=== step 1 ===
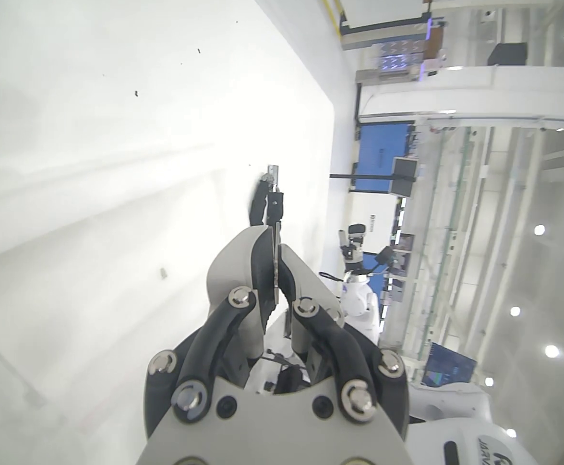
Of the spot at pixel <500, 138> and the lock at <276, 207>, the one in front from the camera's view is the lock at <276, 207>.
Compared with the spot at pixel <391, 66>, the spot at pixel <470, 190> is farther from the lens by eighty-four centimetres.
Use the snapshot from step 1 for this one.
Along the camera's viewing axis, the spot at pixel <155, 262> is twenty-three centimetres out.
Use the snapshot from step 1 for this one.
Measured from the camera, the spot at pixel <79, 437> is seventeen centimetres away.
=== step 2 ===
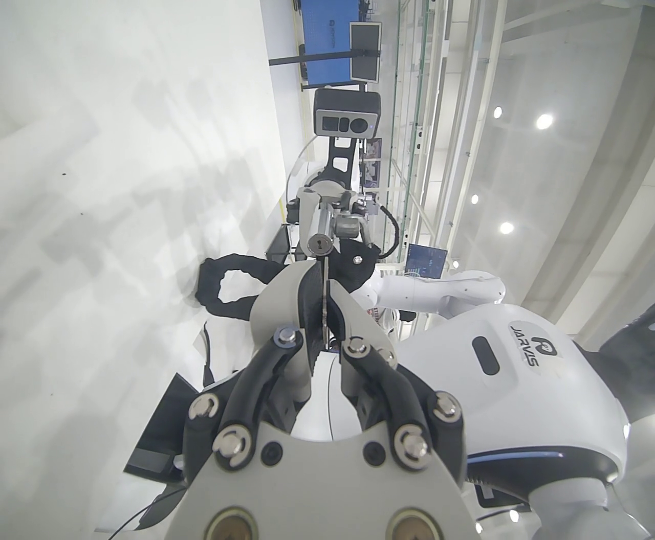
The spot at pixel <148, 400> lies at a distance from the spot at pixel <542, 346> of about forty-nine centimetres.
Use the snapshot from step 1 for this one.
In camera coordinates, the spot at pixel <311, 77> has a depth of fifty-seven centimetres.
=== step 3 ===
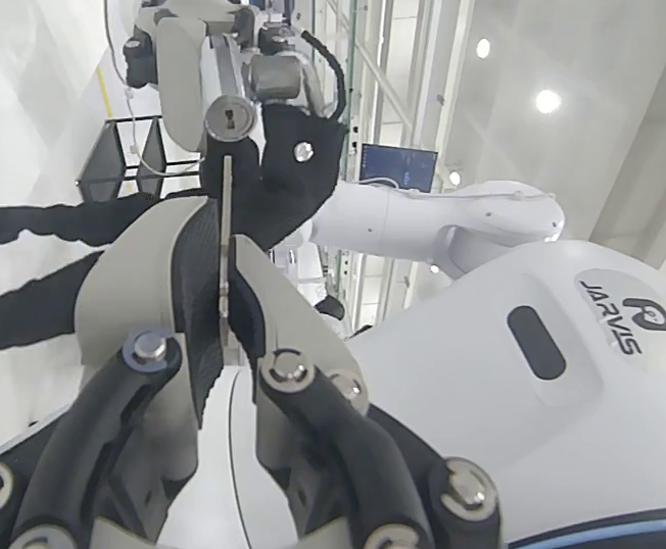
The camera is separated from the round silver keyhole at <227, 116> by sixteen centimetres.
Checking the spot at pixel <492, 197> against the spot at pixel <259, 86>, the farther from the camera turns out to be the spot at pixel <492, 197>.
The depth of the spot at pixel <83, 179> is two hundred sixteen centimetres.
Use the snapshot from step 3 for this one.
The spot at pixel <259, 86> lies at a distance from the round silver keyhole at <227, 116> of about two centimetres.
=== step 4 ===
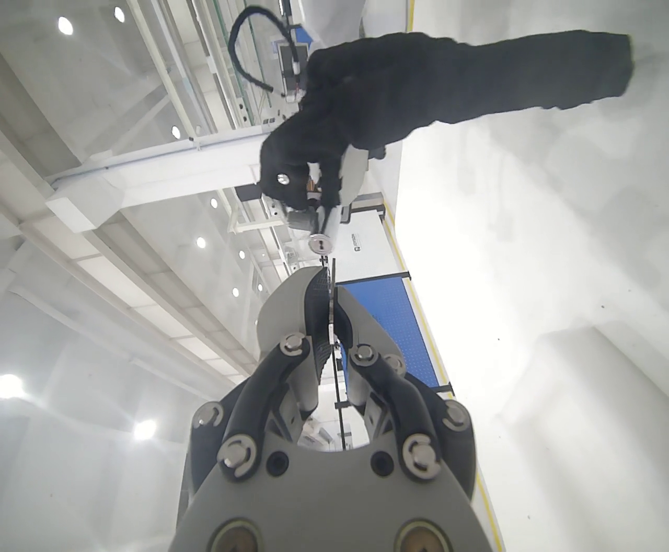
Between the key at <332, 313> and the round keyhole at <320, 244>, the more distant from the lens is the round keyhole.
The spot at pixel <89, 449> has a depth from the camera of three hundred forty-four centimetres.
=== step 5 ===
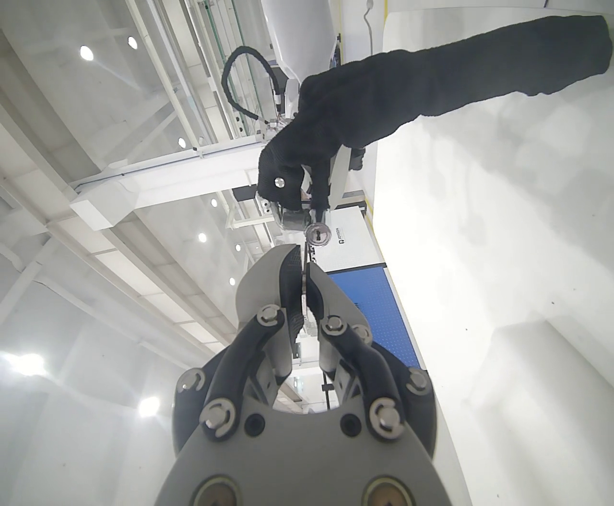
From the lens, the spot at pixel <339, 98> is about thirteen centimetres away.
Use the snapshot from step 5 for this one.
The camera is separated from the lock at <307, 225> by seventeen centimetres.
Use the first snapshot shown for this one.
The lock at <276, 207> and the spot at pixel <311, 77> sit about thirty-seven centimetres from each other.
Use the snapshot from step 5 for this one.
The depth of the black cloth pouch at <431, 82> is twelve centimetres.
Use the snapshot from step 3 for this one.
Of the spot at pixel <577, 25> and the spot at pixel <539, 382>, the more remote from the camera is the spot at pixel <577, 25>.
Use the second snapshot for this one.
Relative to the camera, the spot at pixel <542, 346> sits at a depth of thirty-three centimetres.
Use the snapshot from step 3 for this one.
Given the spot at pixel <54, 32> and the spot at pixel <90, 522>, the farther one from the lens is the spot at pixel <54, 32>.
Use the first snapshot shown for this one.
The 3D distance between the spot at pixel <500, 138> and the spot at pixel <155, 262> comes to five hundred ninety-six centimetres.
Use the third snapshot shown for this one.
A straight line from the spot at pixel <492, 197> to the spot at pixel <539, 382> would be twenty-six centimetres long.
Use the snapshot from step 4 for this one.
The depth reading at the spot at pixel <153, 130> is three hundred ninety-one centimetres.
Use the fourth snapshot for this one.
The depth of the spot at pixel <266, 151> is fifteen centimetres.
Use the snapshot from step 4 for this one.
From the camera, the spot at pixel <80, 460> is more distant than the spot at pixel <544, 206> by three hundred three centimetres.
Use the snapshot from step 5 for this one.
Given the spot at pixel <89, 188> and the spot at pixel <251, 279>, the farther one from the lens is the spot at pixel <89, 188>.
